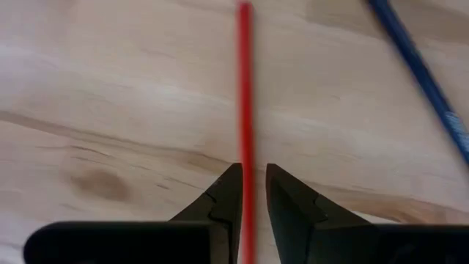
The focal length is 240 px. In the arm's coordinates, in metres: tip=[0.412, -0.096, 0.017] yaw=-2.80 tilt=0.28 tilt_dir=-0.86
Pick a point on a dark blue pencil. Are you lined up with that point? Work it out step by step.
Dark blue pencil: at (388, 18)
Going straight down, the gripper lands at: (258, 163)
Gap right in the image ≈ 0.065 m
Gap up in the image ≈ 0.077 m
Image right, in the arm's axes = (cos(yaw), sin(yaw)) = (cos(-2.80), sin(-2.80)) = (-0.942, -0.335)
Image up, in the arm's axes = (-sin(yaw), cos(yaw)) = (0.335, -0.942)
Move = gap right · image right + gap up · image up = 0.065 · (-0.942, -0.335) + 0.077 · (0.335, -0.942) = (-0.035, -0.094) m
Goal = tip + move = (0.412, -0.096) + (-0.035, -0.094) = (0.377, -0.190) m
Length of the move = √((-0.035)² + (-0.094)²) = 0.100 m
Lined up (within 0.02 m)? 0.100 ≥ 0.02, so no
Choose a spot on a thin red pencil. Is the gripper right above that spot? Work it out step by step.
Thin red pencil: at (248, 251)
Going straight down, the gripper lands at: (258, 163)
Gap right in the image ≈ -0.006 m
Gap up in the image ≈ -0.053 m
Image right, in the arm's axes = (cos(yaw), sin(yaw)) = (cos(-2.80), sin(-2.80)) = (-0.942, -0.335)
Image up, in the arm's axes = (-sin(yaw), cos(yaw)) = (0.335, -0.942)
Move = gap right · image right + gap up · image up = -0.006 · (-0.942, -0.335) + (-0.053) · (0.335, -0.942) = (-0.012, 0.052) m
Goal = tip + move = (0.412, -0.096) + (-0.012, 0.052) = (0.400, -0.044) m
Length of the move = √((-0.012)² + 0.052²) = 0.053 m
Lined up (within 0.02 m)? 0.053 ≥ 0.02, so no
